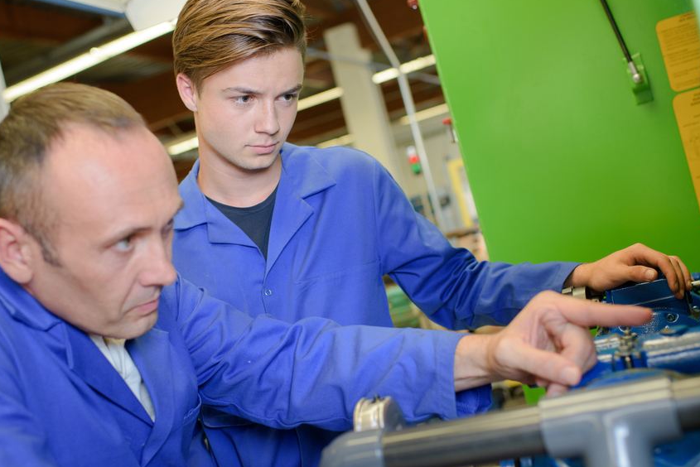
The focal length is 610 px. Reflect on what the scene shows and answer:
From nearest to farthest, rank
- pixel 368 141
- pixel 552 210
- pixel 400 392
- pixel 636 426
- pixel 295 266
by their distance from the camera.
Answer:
pixel 636 426 < pixel 400 392 < pixel 295 266 < pixel 552 210 < pixel 368 141

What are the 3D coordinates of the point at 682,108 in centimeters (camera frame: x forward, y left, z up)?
(152, -83, 32)

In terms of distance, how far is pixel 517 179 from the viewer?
1.69 metres

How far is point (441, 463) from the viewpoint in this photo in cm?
62

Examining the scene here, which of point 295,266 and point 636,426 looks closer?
point 636,426

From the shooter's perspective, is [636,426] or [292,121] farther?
[292,121]

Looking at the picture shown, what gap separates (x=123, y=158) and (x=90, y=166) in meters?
0.04

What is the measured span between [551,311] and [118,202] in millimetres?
606

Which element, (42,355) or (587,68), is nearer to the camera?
(42,355)

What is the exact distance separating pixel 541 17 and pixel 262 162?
0.87 meters

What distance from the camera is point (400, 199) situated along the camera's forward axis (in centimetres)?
149

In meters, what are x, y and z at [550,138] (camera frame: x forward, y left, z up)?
(1.65, -0.55, 0.26)

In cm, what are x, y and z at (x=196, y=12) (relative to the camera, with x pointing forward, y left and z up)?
(134, 34, 48)

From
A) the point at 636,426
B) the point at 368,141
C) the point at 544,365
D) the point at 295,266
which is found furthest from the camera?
the point at 368,141

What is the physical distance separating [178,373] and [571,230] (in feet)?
3.64

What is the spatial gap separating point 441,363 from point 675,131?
3.33 ft

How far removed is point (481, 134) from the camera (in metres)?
1.71

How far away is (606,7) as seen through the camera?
1.52 m

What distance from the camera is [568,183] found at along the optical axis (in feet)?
5.38

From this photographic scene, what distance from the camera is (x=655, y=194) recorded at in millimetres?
1564

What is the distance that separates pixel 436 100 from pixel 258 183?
13088 millimetres

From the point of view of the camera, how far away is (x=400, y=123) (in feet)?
52.6

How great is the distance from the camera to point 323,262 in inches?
55.0
